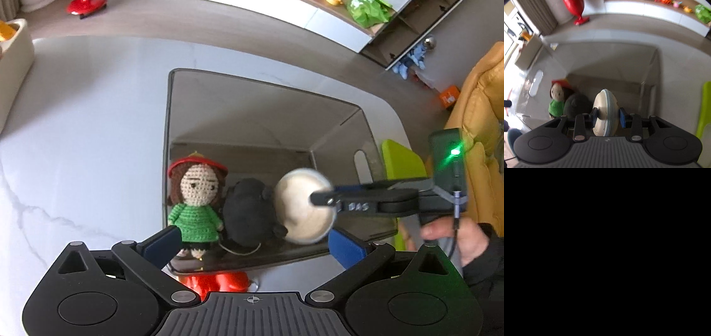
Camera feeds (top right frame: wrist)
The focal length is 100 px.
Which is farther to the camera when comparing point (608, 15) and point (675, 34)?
point (608, 15)

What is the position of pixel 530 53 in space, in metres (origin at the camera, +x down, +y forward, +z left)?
(-0.184, 0.364, 0.417)

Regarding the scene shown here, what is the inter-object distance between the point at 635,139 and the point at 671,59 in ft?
0.868

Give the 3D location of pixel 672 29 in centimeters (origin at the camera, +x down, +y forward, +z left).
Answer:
(-72.9, 83.1, -78.9)

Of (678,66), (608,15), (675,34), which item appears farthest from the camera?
(608,15)

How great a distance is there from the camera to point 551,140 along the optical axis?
1.79 inches

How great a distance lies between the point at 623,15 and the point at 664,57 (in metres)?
1.203

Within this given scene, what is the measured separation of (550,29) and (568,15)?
1.422ft

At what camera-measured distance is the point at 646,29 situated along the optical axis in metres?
0.875

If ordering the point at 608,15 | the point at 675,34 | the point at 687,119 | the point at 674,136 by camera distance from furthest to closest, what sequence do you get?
the point at 608,15 > the point at 675,34 > the point at 687,119 > the point at 674,136

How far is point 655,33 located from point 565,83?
41.20 inches

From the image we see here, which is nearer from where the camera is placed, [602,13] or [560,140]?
[560,140]

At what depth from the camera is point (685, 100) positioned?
0.588 feet

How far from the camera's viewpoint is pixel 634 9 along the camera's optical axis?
0.993 metres

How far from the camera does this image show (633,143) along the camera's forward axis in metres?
0.049

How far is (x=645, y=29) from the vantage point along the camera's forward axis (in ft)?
2.876

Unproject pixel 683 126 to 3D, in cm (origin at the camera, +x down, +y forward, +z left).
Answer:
(8.8, 15.9, -17.1)

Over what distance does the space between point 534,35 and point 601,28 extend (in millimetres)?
807

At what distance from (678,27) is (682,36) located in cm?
19.0

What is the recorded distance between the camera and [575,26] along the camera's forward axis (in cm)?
113.4

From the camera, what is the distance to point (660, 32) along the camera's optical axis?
0.837 metres

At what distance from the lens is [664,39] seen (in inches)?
10.02

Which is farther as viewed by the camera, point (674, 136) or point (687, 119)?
point (687, 119)
